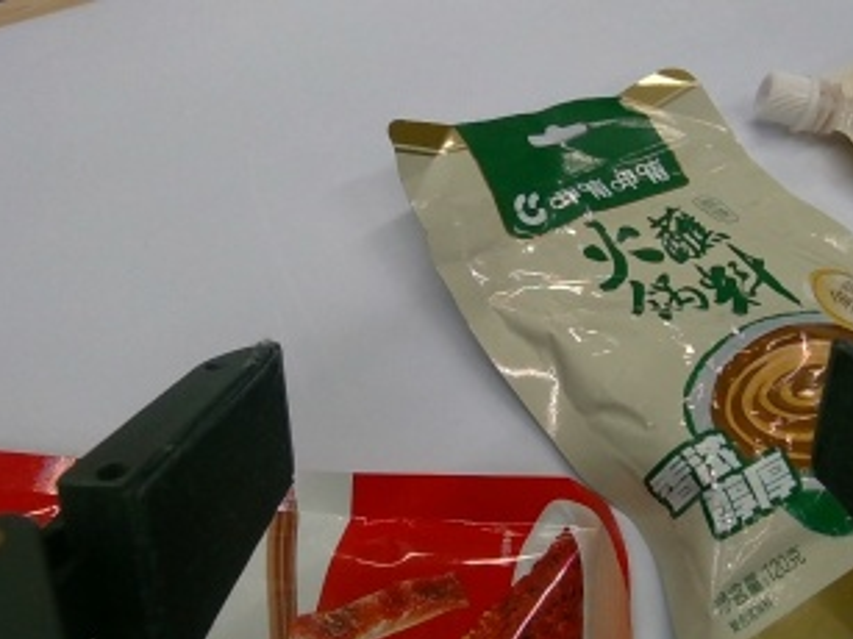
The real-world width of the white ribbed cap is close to 0.021m.
